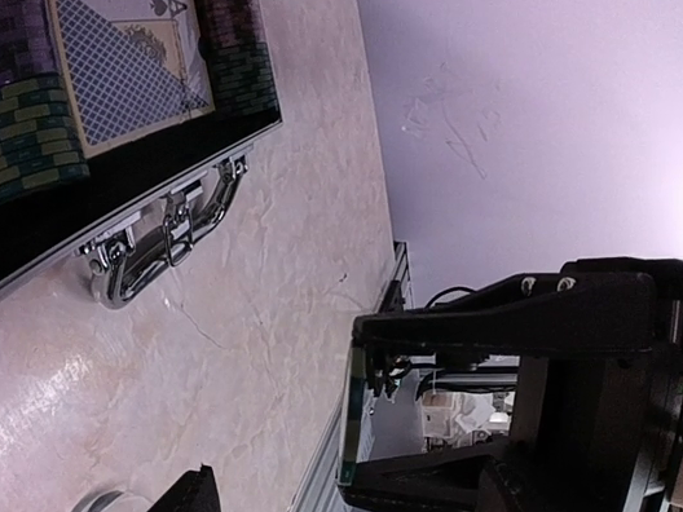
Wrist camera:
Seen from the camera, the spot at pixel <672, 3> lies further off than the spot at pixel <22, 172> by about 39.3 cm.
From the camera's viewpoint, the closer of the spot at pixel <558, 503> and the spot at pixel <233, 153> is the spot at pixel <558, 503>.
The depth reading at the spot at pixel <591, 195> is 65.0 cm.
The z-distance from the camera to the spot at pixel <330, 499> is 39.3 cm.
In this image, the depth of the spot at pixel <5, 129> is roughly 8.9 cm.
